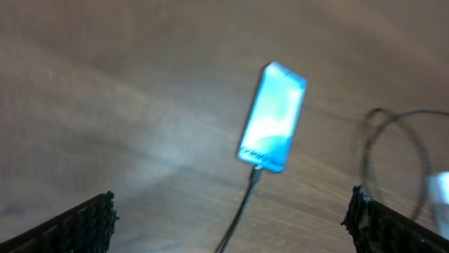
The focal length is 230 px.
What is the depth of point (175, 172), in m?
0.291
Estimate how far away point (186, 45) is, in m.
0.320
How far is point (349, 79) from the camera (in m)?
0.429
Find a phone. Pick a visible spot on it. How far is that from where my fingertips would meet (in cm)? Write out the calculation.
Where the fingertips would meet: pixel (222, 207), depth ~ 9.5 cm
Phone: pixel (262, 151), depth ~ 33.1 cm
Forward = object depth - fingertip depth = 33.1 - 9.5 = 23.6 cm
Right of the fingertips ~ 5.5 cm
Down from the fingertips ~ 0.2 cm
Straight-line distance = sqrt(forward**2 + right**2 + down**2) = sqrt(23.6**2 + 5.5**2 + 0.2**2) = 24.2 cm
